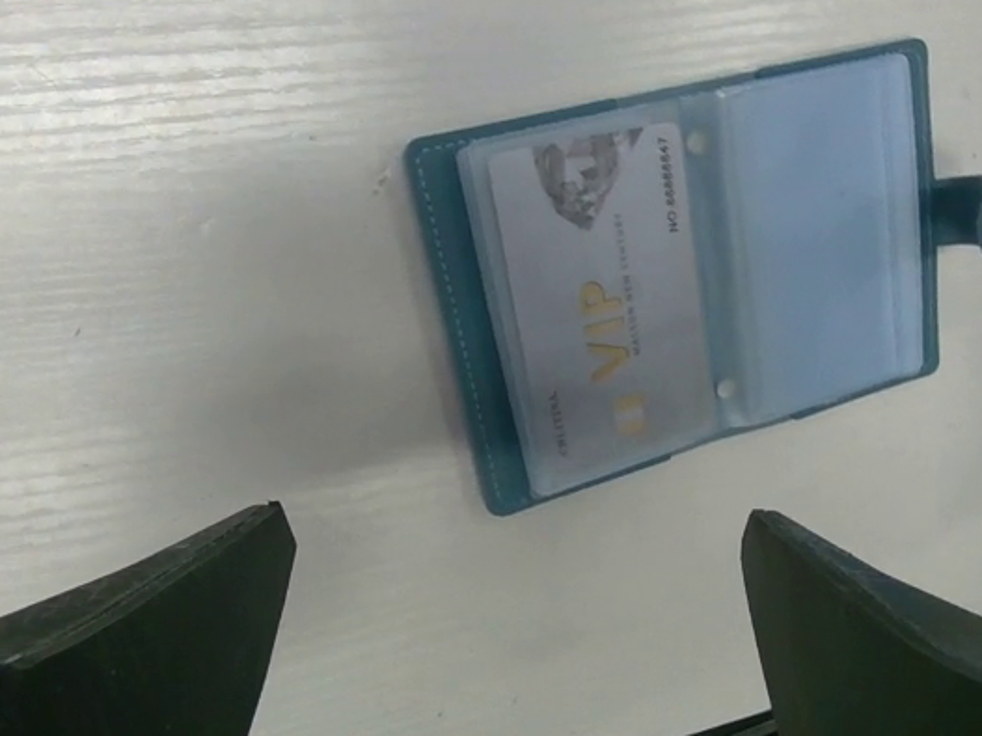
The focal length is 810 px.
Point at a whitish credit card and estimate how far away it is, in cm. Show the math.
Pixel: (589, 190)
Endpoints: (582, 136), (624, 468)
Span in pixels = sqrt((624 - 582)**2 + (468 - 136)**2) = 335 px
Actual span ~ 9.1 cm
Distance = focal length * actual span / span in pixels = 810 * 9.1 / 335 = 22.0 cm
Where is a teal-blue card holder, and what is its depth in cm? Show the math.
Pixel: (826, 213)
Endpoints: (681, 85), (759, 425)
Span in pixels = sqrt((759 - 681)**2 + (425 - 85)**2) = 349 px
Actual span ~ 9.9 cm
Distance = focal length * actual span / span in pixels = 810 * 9.9 / 349 = 23.0 cm
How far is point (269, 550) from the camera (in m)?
0.137
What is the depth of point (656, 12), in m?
0.211
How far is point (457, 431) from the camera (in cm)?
22.6
